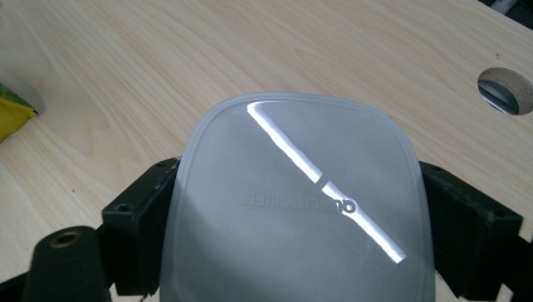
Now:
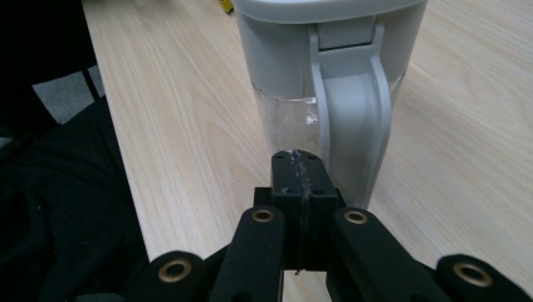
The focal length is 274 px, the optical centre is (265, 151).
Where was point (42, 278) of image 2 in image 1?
out of view
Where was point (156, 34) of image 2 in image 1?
out of view
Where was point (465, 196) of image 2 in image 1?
out of view
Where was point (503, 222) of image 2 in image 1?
out of view
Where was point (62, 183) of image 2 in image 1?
out of view
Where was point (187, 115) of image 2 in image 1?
out of view
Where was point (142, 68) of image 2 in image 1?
out of view
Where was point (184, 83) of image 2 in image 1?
out of view
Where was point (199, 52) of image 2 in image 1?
out of view
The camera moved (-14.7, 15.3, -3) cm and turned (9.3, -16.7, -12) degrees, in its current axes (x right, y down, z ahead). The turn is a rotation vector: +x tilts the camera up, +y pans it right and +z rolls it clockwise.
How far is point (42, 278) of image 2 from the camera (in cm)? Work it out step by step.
Same point in image 1: out of view, so can't triangulate
Depth by eye ≈ 21.9 cm
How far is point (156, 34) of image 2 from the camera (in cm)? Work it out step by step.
Same point in image 1: out of view, so can't triangulate
Depth by eye ≈ 28.8 cm
